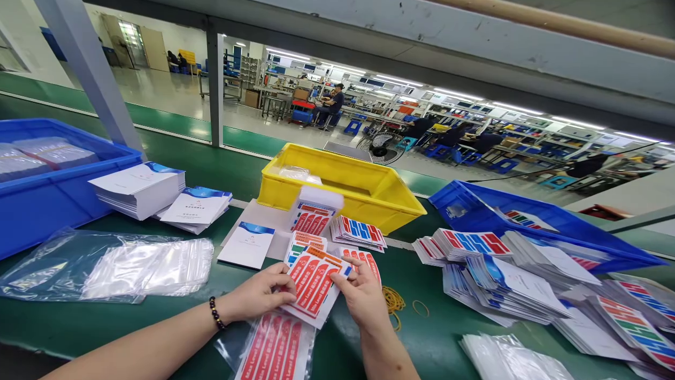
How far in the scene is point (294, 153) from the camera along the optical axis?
70.0 centimetres

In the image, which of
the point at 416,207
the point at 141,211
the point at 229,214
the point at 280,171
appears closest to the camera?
the point at 141,211

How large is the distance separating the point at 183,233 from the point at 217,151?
60.0cm

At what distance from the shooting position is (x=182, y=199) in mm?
319

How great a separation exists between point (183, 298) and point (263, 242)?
19.4 cm

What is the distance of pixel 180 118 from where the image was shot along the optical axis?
3.58 meters

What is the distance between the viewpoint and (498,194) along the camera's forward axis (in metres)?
1.14

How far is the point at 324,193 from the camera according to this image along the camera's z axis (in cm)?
44.4

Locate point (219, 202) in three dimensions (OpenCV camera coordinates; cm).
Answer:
(-28.9, 4.1, 35.7)

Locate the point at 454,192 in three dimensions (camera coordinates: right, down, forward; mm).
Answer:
(507, 15, 974)

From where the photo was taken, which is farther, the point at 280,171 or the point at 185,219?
the point at 280,171

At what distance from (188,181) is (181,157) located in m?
0.17

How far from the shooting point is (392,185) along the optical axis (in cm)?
72.1

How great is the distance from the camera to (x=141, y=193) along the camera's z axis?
0.23 m

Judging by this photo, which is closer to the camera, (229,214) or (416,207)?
(229,214)

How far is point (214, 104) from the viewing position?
1.905ft

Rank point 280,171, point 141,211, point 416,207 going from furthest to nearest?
point 280,171 → point 416,207 → point 141,211

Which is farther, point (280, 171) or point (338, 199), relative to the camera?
point (280, 171)

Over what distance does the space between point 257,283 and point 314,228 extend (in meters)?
0.24

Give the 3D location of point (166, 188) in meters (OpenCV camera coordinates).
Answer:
(-0.373, -0.006, 0.286)

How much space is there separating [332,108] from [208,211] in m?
5.04

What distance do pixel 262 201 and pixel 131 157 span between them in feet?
1.17

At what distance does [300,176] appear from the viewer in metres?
0.70
